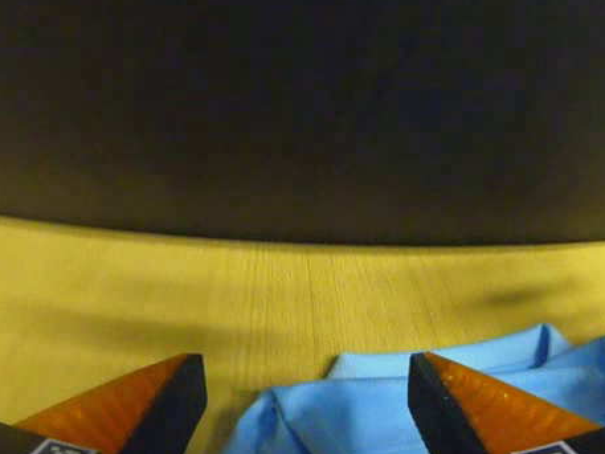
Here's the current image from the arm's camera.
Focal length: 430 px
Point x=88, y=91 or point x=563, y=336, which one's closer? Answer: Point x=88, y=91
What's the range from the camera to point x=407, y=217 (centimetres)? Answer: 26.9 centimeters
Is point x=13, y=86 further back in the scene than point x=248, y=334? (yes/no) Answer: No
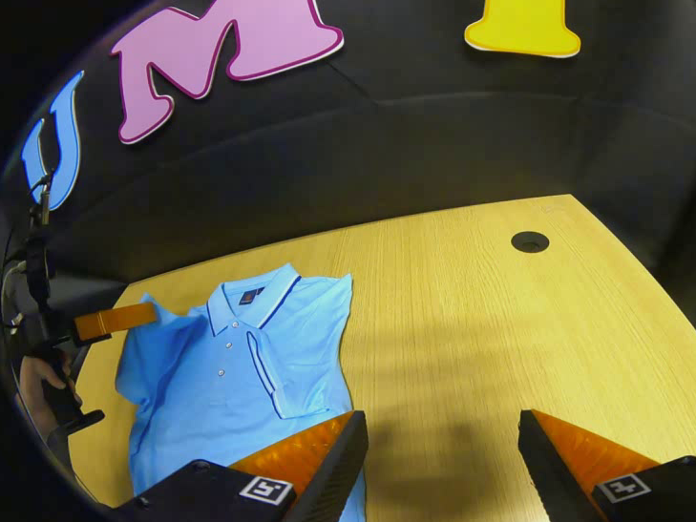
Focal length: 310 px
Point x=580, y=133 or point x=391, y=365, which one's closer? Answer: Point x=391, y=365
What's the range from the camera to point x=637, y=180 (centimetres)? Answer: 33.1 centimeters
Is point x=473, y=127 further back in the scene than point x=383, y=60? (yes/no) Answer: Yes
